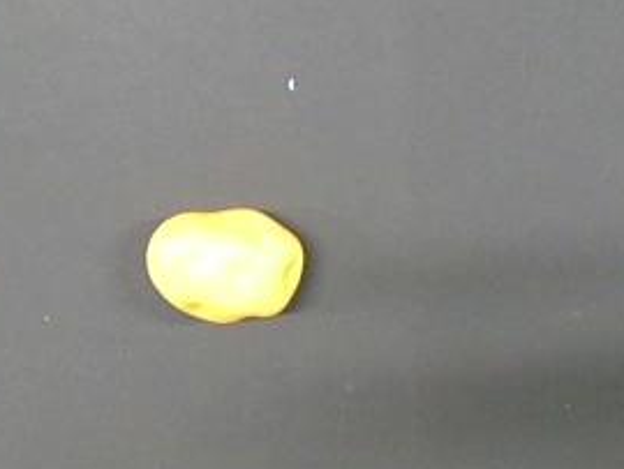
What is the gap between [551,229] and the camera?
57.5cm

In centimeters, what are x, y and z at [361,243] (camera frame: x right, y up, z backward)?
(3.2, -0.7, -57.6)

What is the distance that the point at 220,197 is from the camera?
570 millimetres

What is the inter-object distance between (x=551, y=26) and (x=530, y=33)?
0.013 m

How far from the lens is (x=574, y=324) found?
58.6 centimetres

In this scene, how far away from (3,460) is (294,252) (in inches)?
10.04

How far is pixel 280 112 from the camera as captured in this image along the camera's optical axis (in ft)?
1.836

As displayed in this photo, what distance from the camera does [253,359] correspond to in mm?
590

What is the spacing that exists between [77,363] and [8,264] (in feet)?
0.259

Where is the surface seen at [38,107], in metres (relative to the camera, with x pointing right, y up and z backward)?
(-0.169, 0.078, -0.558)

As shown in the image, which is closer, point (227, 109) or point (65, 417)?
point (227, 109)

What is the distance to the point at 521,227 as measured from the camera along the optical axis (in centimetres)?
57.4

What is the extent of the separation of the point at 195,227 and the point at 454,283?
17.3 cm

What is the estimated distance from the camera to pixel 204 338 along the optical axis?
1.927 ft

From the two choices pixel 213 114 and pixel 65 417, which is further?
pixel 65 417

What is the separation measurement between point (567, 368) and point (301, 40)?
274mm

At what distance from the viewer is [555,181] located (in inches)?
22.40

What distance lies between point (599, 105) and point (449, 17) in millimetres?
108

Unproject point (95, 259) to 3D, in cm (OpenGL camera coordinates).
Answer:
(-13.9, -1.7, -57.6)

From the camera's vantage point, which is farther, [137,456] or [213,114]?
[137,456]

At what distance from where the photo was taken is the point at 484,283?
0.581 meters
